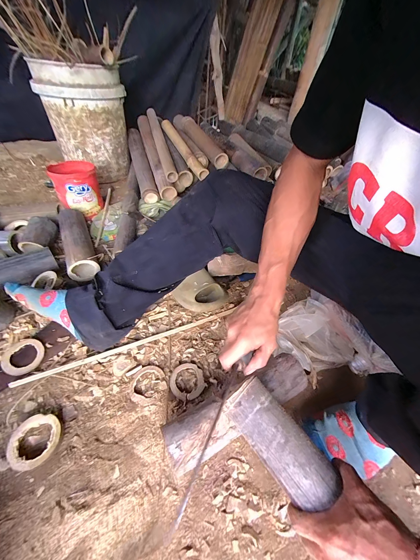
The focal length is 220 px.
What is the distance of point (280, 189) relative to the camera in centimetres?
34.7

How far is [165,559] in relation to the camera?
11.56 inches

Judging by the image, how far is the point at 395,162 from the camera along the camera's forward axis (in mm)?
204

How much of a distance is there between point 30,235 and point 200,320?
498mm

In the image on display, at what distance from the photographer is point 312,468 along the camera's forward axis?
0.910 feet

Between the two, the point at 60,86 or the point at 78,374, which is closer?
the point at 78,374

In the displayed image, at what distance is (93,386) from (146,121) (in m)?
1.093

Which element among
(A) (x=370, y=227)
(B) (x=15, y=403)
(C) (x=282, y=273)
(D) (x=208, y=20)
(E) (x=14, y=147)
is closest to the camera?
(A) (x=370, y=227)

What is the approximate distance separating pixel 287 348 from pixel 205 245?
0.285 meters

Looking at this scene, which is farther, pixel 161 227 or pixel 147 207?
pixel 147 207

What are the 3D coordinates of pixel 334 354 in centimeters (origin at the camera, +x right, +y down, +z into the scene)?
(26.3, 15.7, 46.8)

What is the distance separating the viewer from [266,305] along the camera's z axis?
0.347 meters

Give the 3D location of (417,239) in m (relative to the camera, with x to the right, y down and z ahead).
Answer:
(0.187, -0.037, 0.201)

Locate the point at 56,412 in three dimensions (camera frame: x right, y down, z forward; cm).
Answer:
(-27.3, 23.5, 39.3)

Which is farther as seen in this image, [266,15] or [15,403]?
[266,15]

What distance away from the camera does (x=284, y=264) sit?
1.146ft

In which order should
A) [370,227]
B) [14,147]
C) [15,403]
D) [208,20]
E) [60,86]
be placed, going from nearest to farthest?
1. [370,227]
2. [15,403]
3. [60,86]
4. [14,147]
5. [208,20]

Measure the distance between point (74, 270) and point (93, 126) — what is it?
1.900 feet

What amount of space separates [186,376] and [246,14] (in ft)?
9.519

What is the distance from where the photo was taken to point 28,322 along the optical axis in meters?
0.484

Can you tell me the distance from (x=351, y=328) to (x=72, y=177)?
829 mm

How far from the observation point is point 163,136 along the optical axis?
0.879 m

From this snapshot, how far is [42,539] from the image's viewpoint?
295mm
